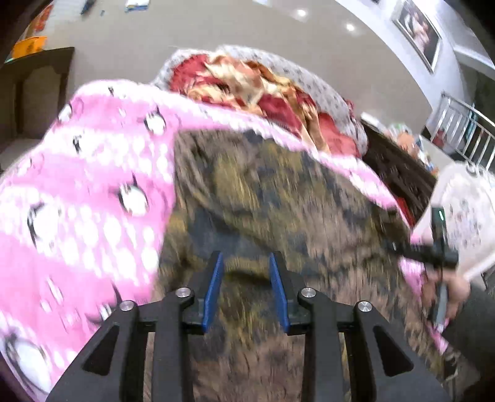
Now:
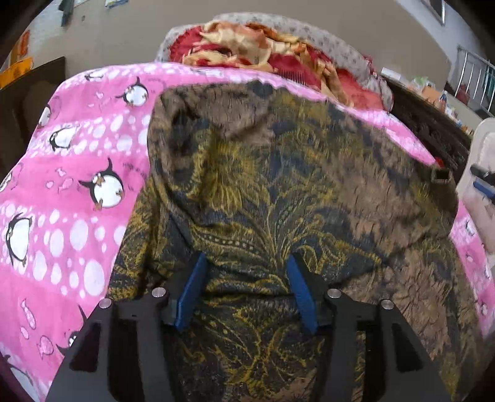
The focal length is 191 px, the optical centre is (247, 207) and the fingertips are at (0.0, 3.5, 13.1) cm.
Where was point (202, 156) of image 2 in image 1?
[210, 188]
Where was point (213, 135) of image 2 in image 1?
[216, 172]
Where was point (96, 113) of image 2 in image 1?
[119, 129]
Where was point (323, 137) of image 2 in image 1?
[295, 182]
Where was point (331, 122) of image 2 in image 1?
[303, 170]
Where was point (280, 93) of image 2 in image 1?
[268, 143]
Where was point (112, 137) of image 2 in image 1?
[135, 156]
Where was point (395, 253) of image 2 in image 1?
[340, 270]
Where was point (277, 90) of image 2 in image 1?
[265, 140]
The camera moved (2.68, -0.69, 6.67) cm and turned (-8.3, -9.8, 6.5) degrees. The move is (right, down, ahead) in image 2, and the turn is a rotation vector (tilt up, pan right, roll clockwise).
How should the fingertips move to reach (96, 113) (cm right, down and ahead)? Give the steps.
In image 1: (119, 129)
Lens distortion: too large to triangulate
Depth by eye ≈ 16.0 cm
Right of the camera ≈ -18.8 cm
Down from the camera ≈ -11.7 cm
From the fingertips = (right, down, depth) - fingertips = (-18.8, -11.7, 16.0) - (0.0, 3.5, 13.1) = (-18.8, -15.2, 2.9) cm
If I closed now, would that point be between the fingertips? no
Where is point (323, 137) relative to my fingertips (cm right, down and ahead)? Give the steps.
In image 1: (295, 182)
Lens distortion: too large to triangulate
Depth by eye ≈ 20.4 cm
Right of the camera ≈ 9.0 cm
Down from the camera ≈ -8.3 cm
From the fingertips = (right, down, depth) - fingertips = (9.0, -8.3, 20.4) - (0.0, 3.5, 13.1) = (9.0, -11.8, 7.3) cm
If I closed now, would that point be between the fingertips? no
